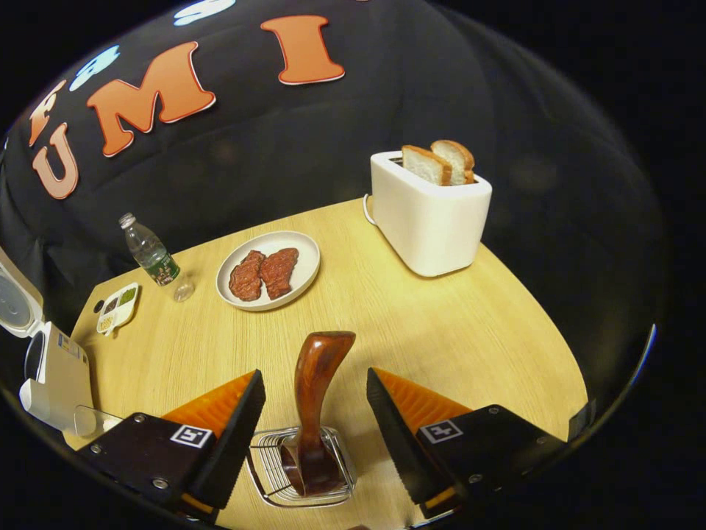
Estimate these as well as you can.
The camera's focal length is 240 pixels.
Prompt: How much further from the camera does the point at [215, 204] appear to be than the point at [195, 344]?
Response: 9.6 inches

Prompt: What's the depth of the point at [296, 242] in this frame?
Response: 18.1 inches

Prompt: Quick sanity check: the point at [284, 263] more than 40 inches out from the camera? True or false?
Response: false

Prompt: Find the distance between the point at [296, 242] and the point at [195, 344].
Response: 11.5 inches

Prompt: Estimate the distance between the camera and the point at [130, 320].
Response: 14.0 inches

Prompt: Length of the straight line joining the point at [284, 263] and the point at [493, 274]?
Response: 14.5 inches

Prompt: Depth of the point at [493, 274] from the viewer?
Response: 13.7 inches

